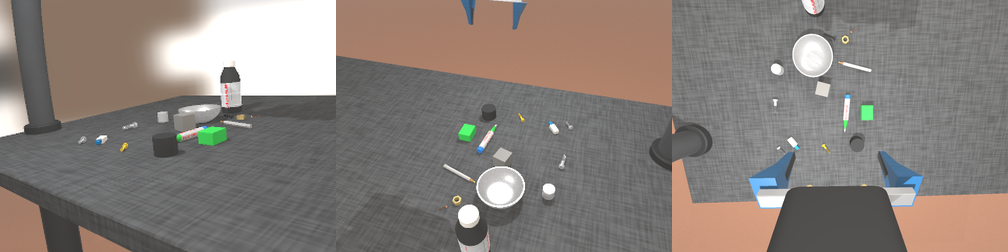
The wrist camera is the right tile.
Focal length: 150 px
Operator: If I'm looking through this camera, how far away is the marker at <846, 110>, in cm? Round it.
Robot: 41 cm or so.
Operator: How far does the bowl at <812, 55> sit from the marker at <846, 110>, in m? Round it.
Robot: About 0.16 m apart.
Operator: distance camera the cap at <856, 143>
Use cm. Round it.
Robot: Maybe 41 cm.
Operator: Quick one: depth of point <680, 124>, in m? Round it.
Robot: 0.42 m from the camera.
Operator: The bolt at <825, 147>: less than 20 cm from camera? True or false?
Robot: false
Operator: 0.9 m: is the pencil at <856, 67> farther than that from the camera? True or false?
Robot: false
